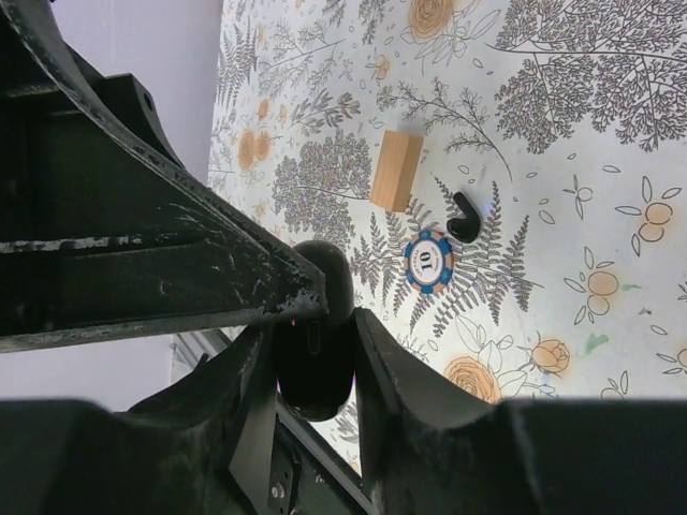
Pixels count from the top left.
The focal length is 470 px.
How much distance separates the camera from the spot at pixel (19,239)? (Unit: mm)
Around 111 millimetres
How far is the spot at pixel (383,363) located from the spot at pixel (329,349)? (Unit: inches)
Around 1.2 inches
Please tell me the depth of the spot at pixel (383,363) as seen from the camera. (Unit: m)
Around 0.098 metres
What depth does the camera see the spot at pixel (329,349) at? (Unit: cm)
Around 12.6 centimetres
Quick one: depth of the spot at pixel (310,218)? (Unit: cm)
Around 40.8 centimetres
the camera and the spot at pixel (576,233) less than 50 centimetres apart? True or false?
True
